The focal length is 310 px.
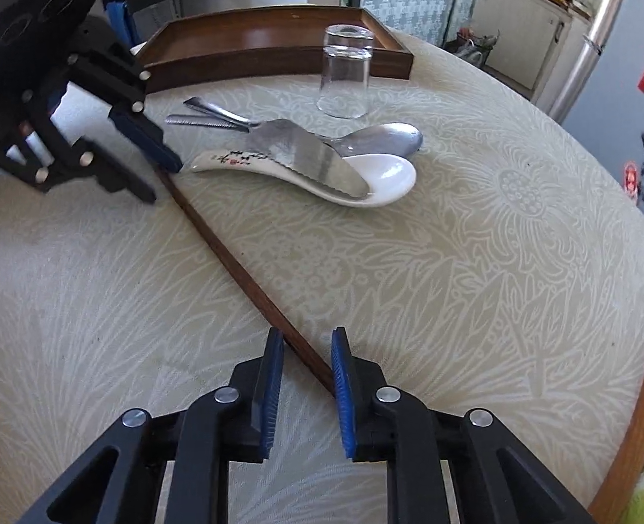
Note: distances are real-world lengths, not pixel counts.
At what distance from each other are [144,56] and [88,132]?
0.355 ft

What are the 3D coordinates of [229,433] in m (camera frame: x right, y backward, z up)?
(-0.023, -0.066, -0.043)

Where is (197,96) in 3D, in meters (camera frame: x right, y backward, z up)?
(-0.104, -0.217, 0.140)

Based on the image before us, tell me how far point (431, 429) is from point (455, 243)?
0.12 m

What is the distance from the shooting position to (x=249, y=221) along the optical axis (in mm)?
157

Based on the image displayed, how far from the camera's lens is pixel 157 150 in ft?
0.52

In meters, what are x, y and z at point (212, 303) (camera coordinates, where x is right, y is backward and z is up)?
(-0.050, -0.134, -0.019)

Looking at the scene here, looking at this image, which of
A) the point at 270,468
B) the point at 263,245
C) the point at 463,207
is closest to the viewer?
the point at 270,468

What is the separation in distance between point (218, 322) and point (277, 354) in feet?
0.14

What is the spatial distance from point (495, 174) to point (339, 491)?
0.22m

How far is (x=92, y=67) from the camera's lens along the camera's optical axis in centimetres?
11.8

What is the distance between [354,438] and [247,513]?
0.07m

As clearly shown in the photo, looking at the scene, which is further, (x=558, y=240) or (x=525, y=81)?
(x=525, y=81)

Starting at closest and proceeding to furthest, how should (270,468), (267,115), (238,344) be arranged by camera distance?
(270,468), (238,344), (267,115)

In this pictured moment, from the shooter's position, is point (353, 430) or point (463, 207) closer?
point (353, 430)

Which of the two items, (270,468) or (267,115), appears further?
(267,115)

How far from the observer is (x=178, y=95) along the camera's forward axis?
21.8cm

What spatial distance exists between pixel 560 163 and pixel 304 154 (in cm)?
24.7

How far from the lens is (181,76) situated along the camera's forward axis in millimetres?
218

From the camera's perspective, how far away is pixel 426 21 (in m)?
1.06

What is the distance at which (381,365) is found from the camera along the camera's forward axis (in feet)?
0.41

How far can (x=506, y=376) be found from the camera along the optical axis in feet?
0.41

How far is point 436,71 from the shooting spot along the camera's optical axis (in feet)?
0.89
